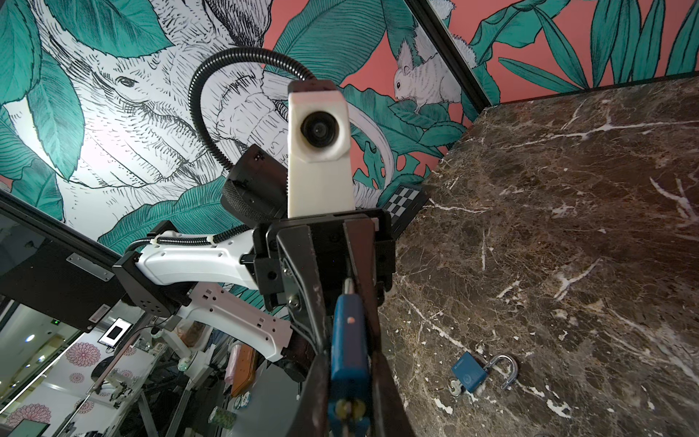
Out of the point at [61, 211] and the point at [59, 28], which is closer in?
(A) the point at [59, 28]
(B) the point at [61, 211]
=> (A) the point at [59, 28]
Say the depth of the point at [319, 289].
(A) 33.5 cm
(B) 56.5 cm
(C) 19.9 cm
(D) 11.8 cm
=> (D) 11.8 cm
what is distance of the point at [166, 285] to the camera
(A) 21.9 cm
(B) 36.8 cm
(C) 61.7 cm
=> (B) 36.8 cm
